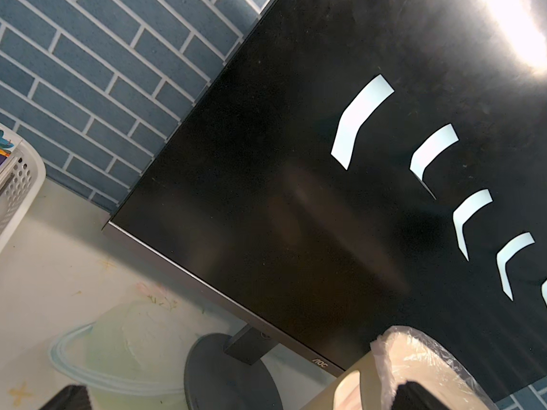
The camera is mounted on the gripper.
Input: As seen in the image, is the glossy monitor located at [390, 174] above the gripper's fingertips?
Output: yes
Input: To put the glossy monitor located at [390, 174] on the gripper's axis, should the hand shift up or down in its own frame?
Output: down
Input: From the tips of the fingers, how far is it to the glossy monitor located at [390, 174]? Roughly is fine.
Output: approx 25 centimeters
